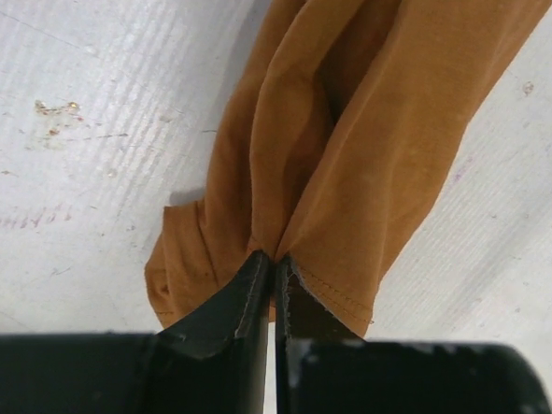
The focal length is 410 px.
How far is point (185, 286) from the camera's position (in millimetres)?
167

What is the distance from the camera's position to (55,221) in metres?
0.168

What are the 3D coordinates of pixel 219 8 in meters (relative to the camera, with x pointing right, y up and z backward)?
(-0.020, 0.069, -0.142)

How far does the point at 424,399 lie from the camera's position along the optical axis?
0.030m

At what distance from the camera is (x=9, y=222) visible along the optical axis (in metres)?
0.167

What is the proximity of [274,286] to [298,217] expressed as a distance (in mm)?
31

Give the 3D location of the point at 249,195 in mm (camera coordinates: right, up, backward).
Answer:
(-10, 4, -157)

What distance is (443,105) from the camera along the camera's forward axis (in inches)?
5.69

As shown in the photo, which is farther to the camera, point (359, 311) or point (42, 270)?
point (42, 270)

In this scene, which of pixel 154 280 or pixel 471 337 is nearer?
pixel 154 280

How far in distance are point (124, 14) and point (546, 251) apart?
220 mm

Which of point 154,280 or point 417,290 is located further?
point 417,290

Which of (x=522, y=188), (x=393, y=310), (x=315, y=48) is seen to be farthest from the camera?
(x=393, y=310)

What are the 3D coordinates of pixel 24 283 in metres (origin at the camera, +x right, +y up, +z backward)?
(-0.111, -0.034, -0.179)

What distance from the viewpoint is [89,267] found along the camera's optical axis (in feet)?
0.588

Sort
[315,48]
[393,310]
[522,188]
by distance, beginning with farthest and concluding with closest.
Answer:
[393,310] → [522,188] → [315,48]

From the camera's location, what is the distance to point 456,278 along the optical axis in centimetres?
20.4

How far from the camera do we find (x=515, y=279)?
0.209 metres

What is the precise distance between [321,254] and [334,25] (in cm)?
7.9

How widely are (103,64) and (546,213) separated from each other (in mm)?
207

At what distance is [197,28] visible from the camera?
144mm

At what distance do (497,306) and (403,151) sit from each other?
12.5cm

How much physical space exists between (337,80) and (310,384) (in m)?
0.131
